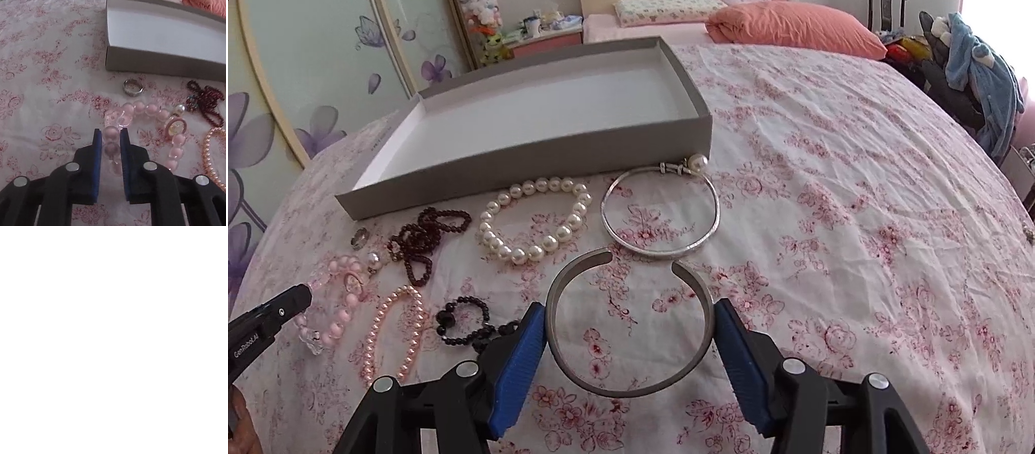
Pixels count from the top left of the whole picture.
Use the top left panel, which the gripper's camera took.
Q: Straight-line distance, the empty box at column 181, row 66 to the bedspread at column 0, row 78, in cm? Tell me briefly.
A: Straight line: 21.9 cm.
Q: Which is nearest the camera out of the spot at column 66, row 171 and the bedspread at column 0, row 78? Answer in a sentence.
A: The spot at column 66, row 171 is closer.
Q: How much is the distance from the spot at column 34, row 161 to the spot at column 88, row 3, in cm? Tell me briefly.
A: Best guess: 32.8 cm.
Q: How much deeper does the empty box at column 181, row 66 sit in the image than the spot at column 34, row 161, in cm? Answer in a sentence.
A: The empty box at column 181, row 66 is farther by 6.0 cm.
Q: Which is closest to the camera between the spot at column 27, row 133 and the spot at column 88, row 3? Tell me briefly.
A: Going with the spot at column 27, row 133.
